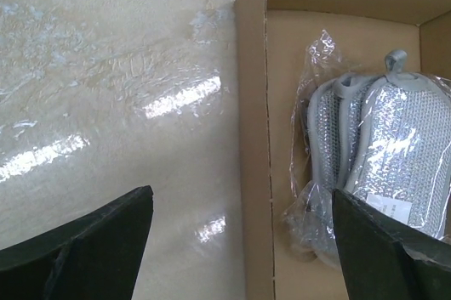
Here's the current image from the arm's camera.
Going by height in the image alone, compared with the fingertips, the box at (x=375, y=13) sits higher.
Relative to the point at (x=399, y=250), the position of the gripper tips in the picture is higher.
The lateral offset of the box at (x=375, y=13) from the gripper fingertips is 4.3 in to the right.
